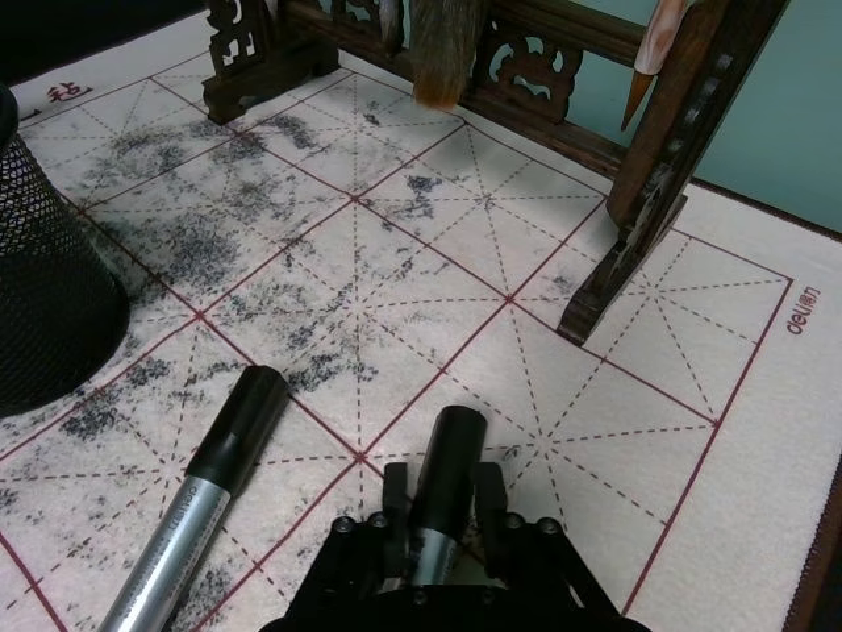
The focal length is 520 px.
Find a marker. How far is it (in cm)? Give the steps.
Location: (217, 473)
Opposite edges: (176, 494), (220, 518)
Apparent span = sqrt((220 - 176)**2 + (518 - 494)**2) = 50 px
True span ~ 1.7 cm
Distance = focal length * true span / apparent span = 520 * 1.7 / 50 = 17.7 cm
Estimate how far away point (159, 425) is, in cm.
20.2
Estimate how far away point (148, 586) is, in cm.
15.6
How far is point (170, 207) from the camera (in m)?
0.276
